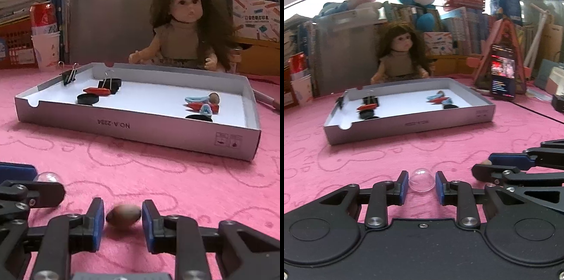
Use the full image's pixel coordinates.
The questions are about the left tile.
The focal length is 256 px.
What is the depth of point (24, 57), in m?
0.686
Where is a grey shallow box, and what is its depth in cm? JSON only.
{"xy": [138, 127], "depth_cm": 26.6}
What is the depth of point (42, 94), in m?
0.373
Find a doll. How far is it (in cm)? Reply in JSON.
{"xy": [187, 28], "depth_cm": 47.1}
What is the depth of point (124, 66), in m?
0.481
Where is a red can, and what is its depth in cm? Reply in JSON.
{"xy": [43, 19], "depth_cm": 55.5}
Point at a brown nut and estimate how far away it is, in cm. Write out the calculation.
Pixel: (123, 215)
Edges: (114, 206), (133, 225)
Size in the image = √((133 - 114)² + (225 - 206)²) = 27 px
Real size ≈ 1.7 cm
Distance from the camera = focal length × real size / size in the image = 256 × 1.7 / 27 = 16.1 cm
